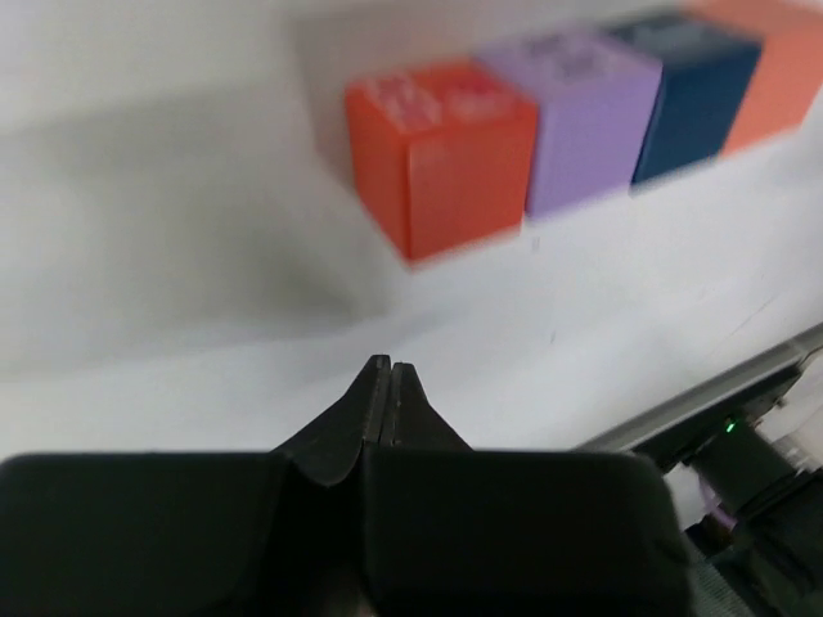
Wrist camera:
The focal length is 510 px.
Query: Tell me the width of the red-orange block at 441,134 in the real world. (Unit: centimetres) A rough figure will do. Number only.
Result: 4
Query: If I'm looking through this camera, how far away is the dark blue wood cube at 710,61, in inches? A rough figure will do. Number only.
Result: 4
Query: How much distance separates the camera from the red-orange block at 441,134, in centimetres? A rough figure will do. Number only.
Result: 9
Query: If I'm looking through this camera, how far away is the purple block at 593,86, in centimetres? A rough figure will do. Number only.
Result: 10
